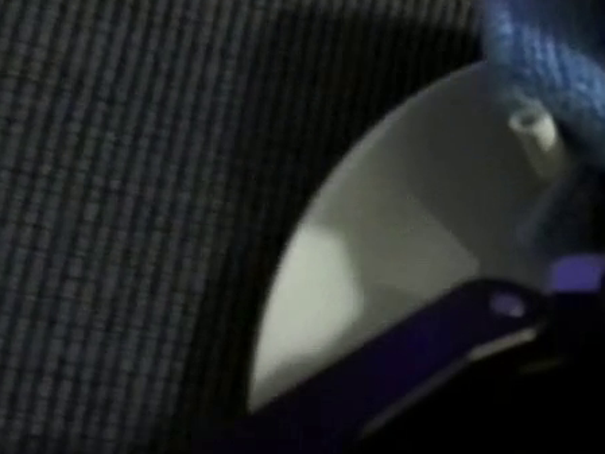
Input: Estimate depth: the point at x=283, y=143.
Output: Around 18.4 cm.
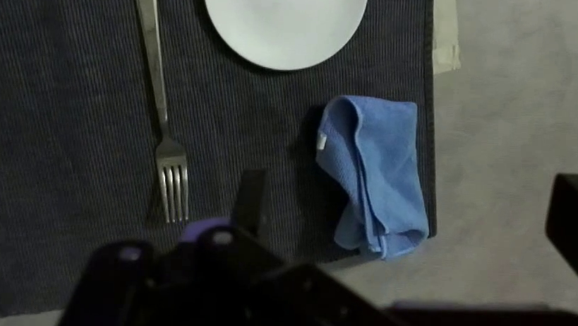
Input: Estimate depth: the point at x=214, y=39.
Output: Around 43.8 cm.
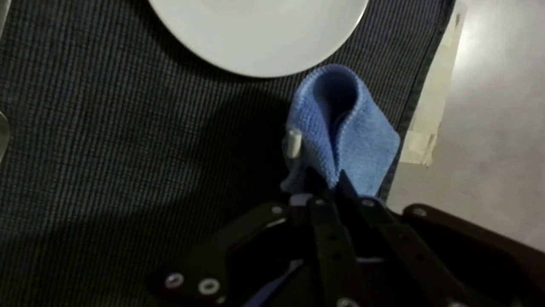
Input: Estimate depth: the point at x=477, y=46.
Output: Around 23.1 cm.
